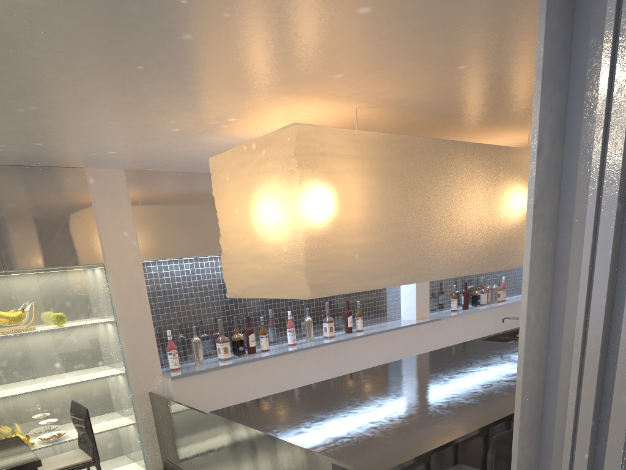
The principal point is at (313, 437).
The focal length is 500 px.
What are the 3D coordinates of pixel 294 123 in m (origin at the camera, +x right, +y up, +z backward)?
(-0.05, 0.76, -1.23)

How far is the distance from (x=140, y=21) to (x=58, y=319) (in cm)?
132

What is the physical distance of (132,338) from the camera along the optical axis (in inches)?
82.7

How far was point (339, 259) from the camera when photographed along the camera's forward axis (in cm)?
140

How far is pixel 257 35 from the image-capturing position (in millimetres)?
876

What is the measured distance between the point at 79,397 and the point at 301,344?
1.15 m

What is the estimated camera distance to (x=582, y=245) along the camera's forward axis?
0.70 metres

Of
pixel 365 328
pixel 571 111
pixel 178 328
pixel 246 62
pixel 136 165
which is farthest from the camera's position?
pixel 365 328

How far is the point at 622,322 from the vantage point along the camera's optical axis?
2.11ft

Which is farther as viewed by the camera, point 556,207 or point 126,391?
point 126,391

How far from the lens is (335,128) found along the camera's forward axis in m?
1.30

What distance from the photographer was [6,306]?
1.78m

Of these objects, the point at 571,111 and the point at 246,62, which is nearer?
the point at 571,111

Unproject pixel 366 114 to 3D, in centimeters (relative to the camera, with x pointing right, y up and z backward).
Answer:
(15, 93, -144)

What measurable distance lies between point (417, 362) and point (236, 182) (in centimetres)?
113

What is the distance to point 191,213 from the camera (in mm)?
2137

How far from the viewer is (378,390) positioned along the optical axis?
1.87 meters

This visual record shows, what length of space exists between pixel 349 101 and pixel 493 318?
2569mm

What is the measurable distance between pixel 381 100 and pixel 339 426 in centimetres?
88

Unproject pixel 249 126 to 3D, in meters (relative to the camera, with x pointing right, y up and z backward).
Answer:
(-0.19, 0.91, -1.47)

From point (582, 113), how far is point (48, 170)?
1.78 meters

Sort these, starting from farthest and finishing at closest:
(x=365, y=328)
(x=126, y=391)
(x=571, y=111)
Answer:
(x=365, y=328), (x=126, y=391), (x=571, y=111)

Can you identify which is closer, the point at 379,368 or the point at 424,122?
the point at 424,122
